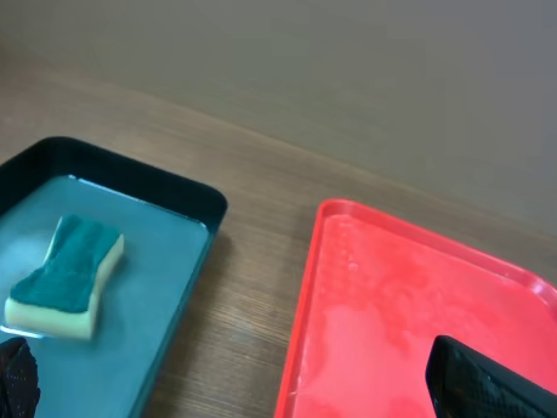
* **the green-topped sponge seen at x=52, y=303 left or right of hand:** Left
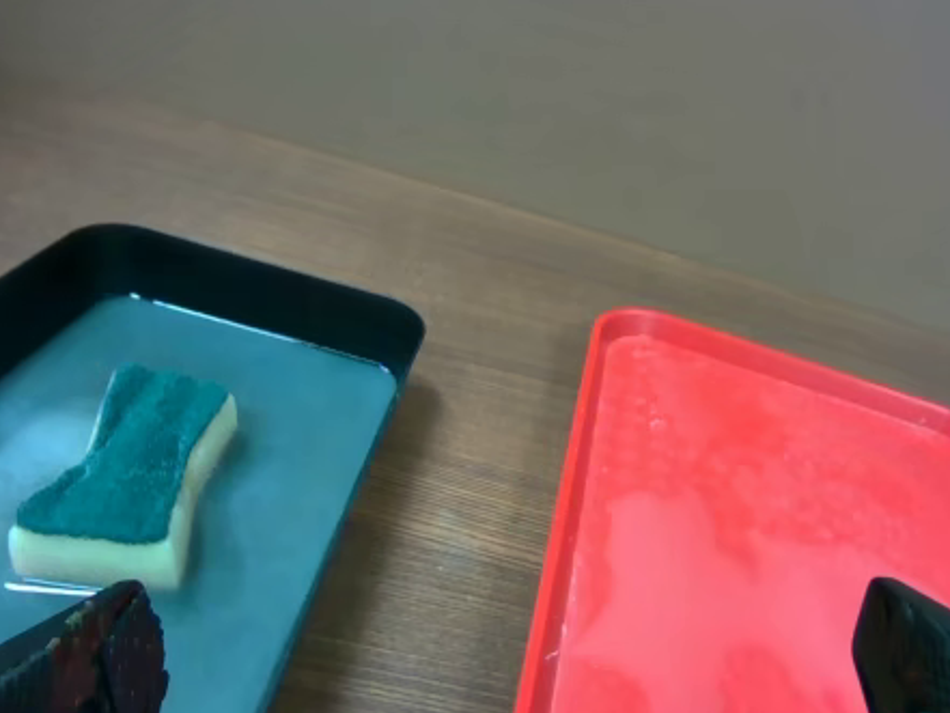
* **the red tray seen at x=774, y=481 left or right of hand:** Right
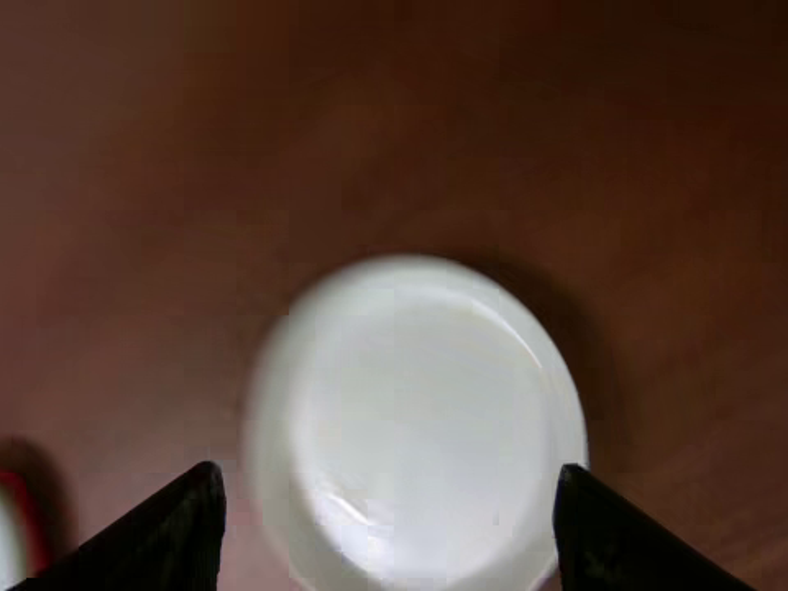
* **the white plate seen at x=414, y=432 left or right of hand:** Right
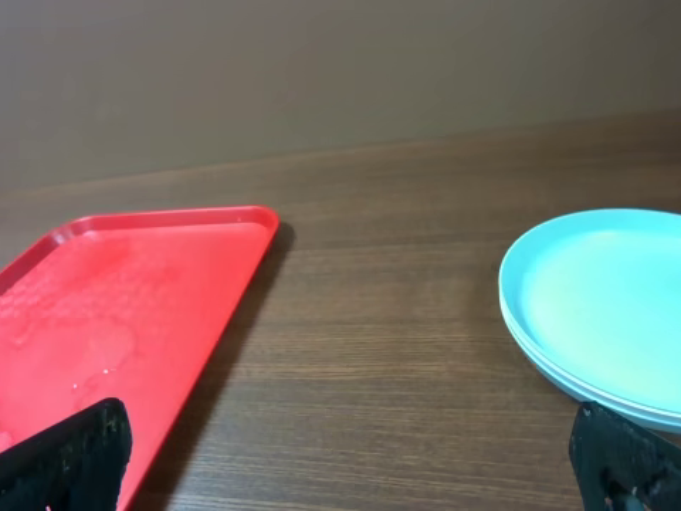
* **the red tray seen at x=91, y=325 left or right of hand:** Left
